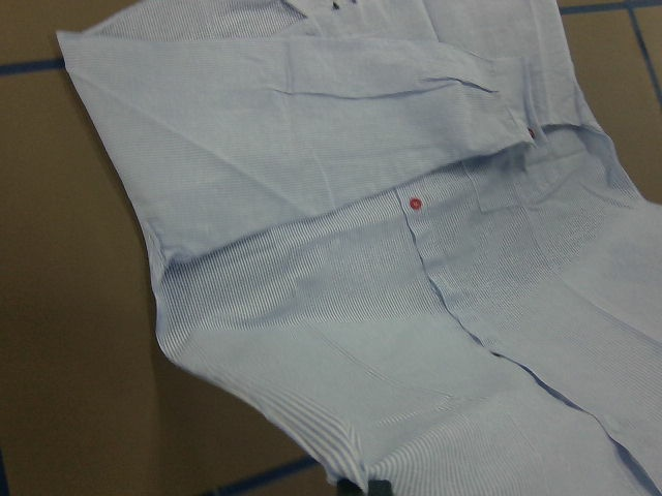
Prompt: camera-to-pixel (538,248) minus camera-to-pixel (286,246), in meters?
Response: around 0.077 meters

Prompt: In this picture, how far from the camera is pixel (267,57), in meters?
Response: around 0.481 meters

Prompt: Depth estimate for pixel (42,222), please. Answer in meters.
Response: around 0.415 meters

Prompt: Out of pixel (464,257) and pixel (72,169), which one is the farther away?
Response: pixel (464,257)

